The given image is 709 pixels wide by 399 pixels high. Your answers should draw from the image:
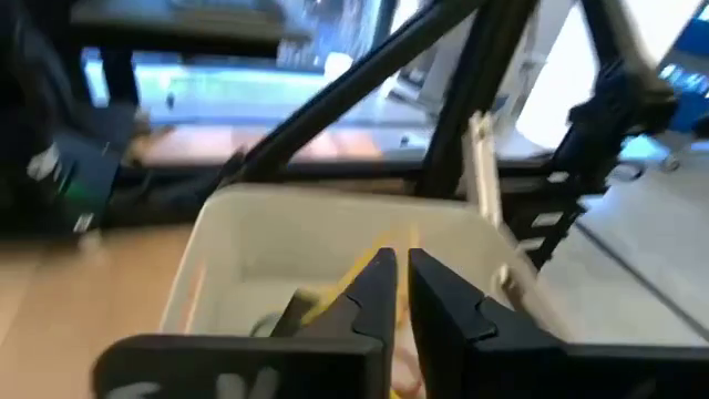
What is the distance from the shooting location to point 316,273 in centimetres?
27.5

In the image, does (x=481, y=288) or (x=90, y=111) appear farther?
(x=90, y=111)

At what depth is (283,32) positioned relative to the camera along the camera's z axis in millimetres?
621

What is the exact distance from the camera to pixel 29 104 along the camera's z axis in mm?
226

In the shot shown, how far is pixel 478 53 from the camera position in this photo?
0.959 feet

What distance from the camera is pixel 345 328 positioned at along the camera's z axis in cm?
6.1

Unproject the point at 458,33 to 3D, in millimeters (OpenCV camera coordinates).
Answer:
(83, -140, 294)

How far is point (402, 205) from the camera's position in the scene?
0.823ft

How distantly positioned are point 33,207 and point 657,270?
219.1 cm

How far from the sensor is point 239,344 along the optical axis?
3.5 centimetres

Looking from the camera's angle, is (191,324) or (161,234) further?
(161,234)

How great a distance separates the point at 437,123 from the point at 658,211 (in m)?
2.521

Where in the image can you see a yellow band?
(357,269)

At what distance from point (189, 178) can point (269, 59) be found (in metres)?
0.396

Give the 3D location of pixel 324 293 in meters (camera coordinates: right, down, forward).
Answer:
(-0.026, 0.068, 0.272)

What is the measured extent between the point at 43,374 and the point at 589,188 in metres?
0.570

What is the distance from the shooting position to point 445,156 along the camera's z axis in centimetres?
34.9

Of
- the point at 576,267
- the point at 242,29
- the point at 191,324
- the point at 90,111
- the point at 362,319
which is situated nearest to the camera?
the point at 362,319
